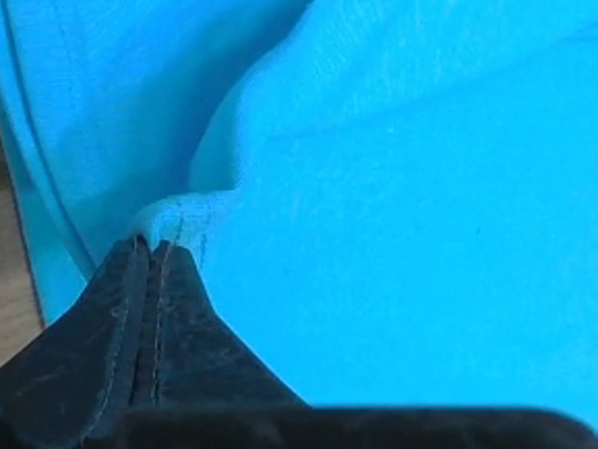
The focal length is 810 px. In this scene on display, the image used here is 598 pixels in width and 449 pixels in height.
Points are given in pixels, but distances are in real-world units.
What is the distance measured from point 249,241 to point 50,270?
55 millimetres

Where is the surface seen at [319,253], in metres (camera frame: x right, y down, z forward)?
(0.005, 0.008, 0.238)

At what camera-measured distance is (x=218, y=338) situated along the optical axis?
0.097m

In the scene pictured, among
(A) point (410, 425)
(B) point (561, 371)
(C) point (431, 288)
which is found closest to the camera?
(A) point (410, 425)

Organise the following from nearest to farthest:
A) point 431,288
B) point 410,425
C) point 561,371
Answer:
1. point 410,425
2. point 431,288
3. point 561,371

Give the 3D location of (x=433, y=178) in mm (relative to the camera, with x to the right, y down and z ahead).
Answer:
(41, -14, 257)

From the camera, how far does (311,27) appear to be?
0.680 ft

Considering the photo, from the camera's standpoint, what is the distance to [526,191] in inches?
11.14

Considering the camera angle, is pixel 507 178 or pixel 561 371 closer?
pixel 507 178

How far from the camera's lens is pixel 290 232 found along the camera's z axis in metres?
0.230

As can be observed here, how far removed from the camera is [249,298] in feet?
0.745

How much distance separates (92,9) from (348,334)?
124mm

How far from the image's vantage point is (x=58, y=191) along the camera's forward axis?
0.606 feet

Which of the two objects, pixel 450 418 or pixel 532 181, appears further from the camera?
pixel 532 181

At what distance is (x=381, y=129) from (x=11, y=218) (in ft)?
0.360

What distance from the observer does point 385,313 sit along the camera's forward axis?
258 mm

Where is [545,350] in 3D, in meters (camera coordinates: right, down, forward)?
(0.086, 0.044, 0.306)

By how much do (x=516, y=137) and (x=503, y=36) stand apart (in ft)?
0.130

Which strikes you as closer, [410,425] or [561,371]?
[410,425]

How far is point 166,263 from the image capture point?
12.6 cm

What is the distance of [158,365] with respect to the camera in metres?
0.088

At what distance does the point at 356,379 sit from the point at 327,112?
8.7 centimetres

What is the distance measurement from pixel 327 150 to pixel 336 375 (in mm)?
69
